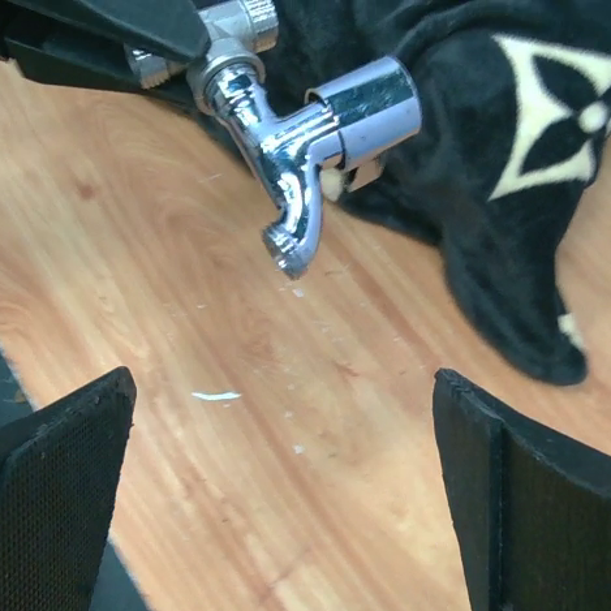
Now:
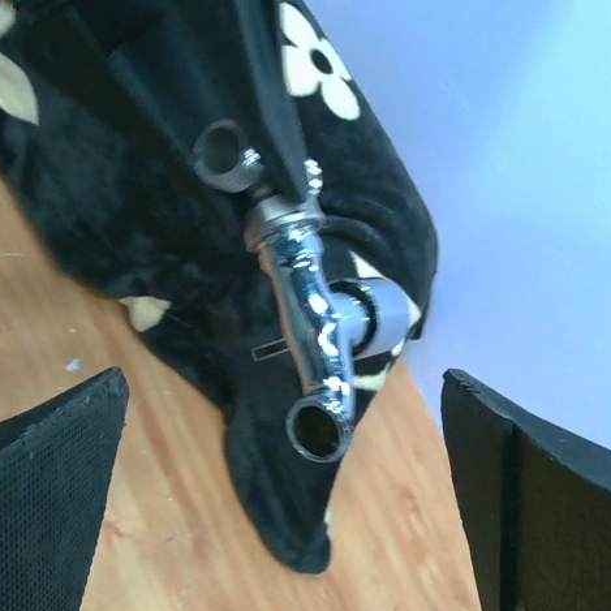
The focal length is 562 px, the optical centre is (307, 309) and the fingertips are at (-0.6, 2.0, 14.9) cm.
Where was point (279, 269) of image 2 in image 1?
[228, 120]
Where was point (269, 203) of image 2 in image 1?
[190, 74]
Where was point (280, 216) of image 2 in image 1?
[200, 79]
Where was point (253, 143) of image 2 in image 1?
[129, 44]
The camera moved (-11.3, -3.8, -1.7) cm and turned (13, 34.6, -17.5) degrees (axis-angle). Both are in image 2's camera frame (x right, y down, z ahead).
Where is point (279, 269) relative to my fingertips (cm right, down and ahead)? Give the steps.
In image 1: (228, 120)
Lens distortion: small
With the camera's turn undone = (228, 120) rotated by (-13, -34.6, 17.5) degrees = (-117, 145)
Parallax in x = -117 - 279 = -396 px
Pixels from centre = -117 - 307 = -424 px
Depth = (focal length * move right - pixels from centre * move ahead) / parallax = (562 * (-11.3) - (-424) * (-1.7)) / (-396) = (-6350.6 - 720.8) / (-396) = -7071.4 / (-396) = 17.9 cm
Right of the camera = (x - centre x) * depth / focal length = (279 - 307) * 17.9 / 562 = -0.9 cm
Down from the camera = (y - centre y) * depth / focal length = (269 - 309) * 17.9 / 562 = -1.3 cm
From the fingertips = (right, down, depth) - fingertips = (-0.9, -1.3, 17.9) - (-0.6, 2.0, 14.9) = (-0.3, -3.3, 3.0) cm
Between the fingers? no
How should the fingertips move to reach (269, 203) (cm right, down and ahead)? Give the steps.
In image 1: (190, 74)
Lens distortion: small
With the camera's turn undone = (190, 74) rotated by (-13, -34.6, 17.5) degrees = (-147, 74)
Parallax in x = -147 - 269 = -416 px
Pixels from centre = -147 - 307 = -454 px
Depth = (focal length * move right - pixels from centre * move ahead) / parallax = (562 * (-11.3) - (-454) * (-1.7)) / (-416) = (-6350.6 - 771.8) / (-416) = -7122.4 / (-416) = 17.1 cm
Right of the camera = (x - centre x) * depth / focal length = (269 - 307) * 17.1 / 562 = -1.2 cm
Down from the camera = (y - centre y) * depth / focal length = (203 - 309) * 17.1 / 562 = -3.2 cm
From the fingertips = (right, down, depth) - fingertips = (-1.2, -3.2, 17.1) - (-0.6, 2.0, 14.9) = (-0.6, -5.2, 2.2) cm
Between the fingers? no
